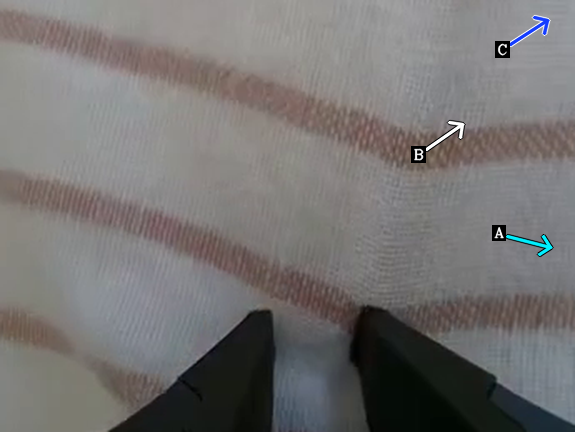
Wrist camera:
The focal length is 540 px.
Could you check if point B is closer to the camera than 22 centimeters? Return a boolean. true
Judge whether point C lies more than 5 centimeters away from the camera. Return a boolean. true
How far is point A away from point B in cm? 2.8
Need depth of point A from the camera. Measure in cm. 10.1
